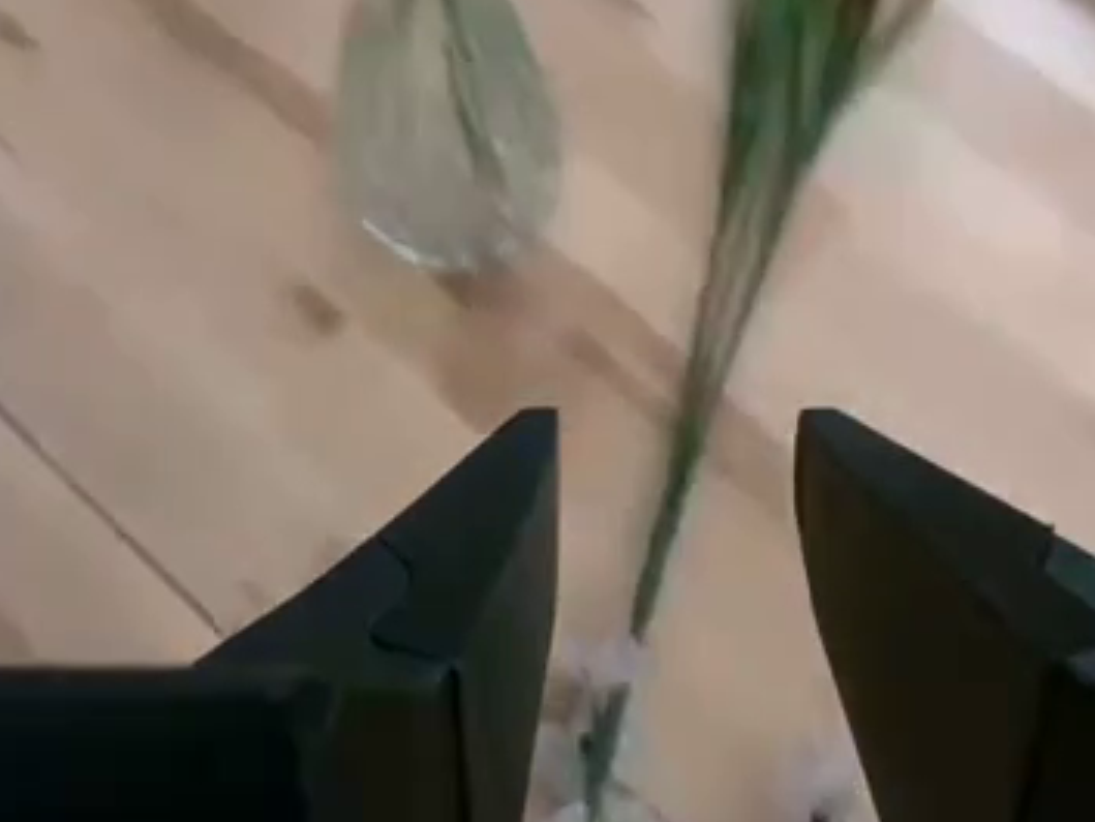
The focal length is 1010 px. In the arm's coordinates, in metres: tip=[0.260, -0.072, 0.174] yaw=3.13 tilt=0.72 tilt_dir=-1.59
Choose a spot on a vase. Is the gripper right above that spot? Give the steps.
Vase: at (448, 141)
Going straight down, the gripper lands at: (636, 588)
Offset right in the picture ≈ -0.063 m
Offset up in the picture ≈ 0.142 m
Picture right, in the arm's axes = (cos(yaw), sin(yaw)) = (cos(3.13), sin(3.13)) = (-1.000, 0.012)
Picture up, in the arm's axes = (-sin(yaw), cos(yaw)) = (-0.012, -1.000)
Move = offset right × picture right + offset up × picture up = -0.063 × (-1.000, 0.012) + 0.142 × (-0.012, -1.000) = (0.061, -0.143) m
New position = tip + move = (0.260, -0.072) + (0.061, -0.143) = (0.321, -0.215) m
Distance to move = √(0.061² + (-0.143)²) = 0.155 m
Lined up (within 0.02 m)? 0.155 ≥ 0.02, so no
